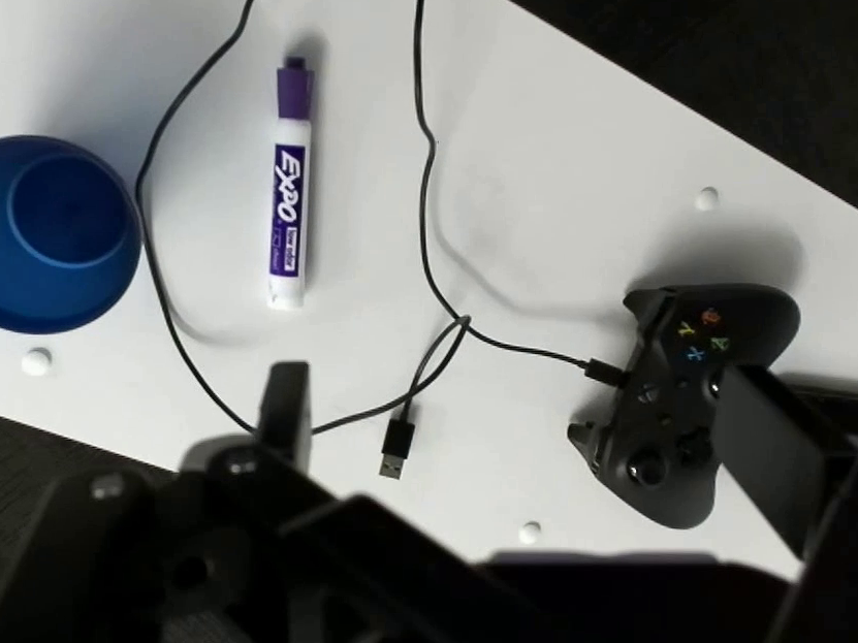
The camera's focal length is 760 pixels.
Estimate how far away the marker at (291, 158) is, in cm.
37.3
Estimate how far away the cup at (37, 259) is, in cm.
28.7
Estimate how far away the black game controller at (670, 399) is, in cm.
43.1
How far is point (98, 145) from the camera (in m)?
0.364
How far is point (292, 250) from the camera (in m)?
0.382
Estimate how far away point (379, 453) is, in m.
0.432
